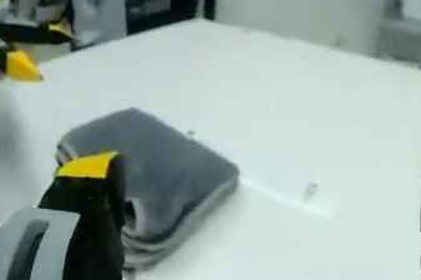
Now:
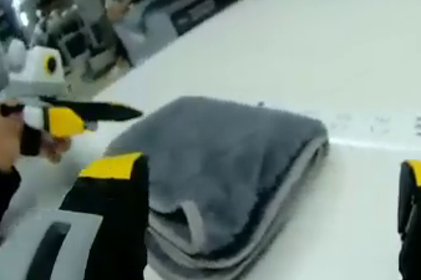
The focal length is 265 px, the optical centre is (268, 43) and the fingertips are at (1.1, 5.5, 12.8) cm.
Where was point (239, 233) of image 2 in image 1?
[166, 229]
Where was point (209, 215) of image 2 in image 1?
[150, 212]
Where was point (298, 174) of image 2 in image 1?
[213, 199]
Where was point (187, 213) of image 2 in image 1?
[135, 207]
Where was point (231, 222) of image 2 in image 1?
[163, 220]
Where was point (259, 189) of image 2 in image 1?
[185, 202]
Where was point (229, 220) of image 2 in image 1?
[162, 219]
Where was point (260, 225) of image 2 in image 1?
[180, 228]
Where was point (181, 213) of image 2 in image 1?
[129, 205]
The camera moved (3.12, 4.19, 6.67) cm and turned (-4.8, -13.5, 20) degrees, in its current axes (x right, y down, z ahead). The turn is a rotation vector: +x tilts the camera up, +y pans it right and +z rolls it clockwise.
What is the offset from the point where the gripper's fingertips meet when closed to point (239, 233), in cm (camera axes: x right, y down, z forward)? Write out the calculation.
In image 1: (166, 229)
Lens distortion: too large to triangulate
Depth by eye ≈ 13.1 cm
Right of the camera ≈ -1.8 cm
Down from the camera ≈ 11.7 cm
From the fingertips = (right, down, depth) − fingertips = (-1.8, 11.7, 13.1) − (1.1, 5.5, 12.8) = (-2.9, 6.2, 0.3) cm
Is that point where the fingertips would close? no
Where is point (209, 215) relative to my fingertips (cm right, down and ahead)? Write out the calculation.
In image 1: (150, 212)
Lens distortion: too large to triangulate
Depth by eye ≈ 13.6 cm
Right of the camera ≈ -3.7 cm
Down from the camera ≈ 10.8 cm
From the fingertips = (right, down, depth) − fingertips = (-3.7, 10.8, 13.6) − (1.1, 5.5, 12.8) = (-4.8, 5.3, 0.8) cm
Is that point where the fingertips would close? no
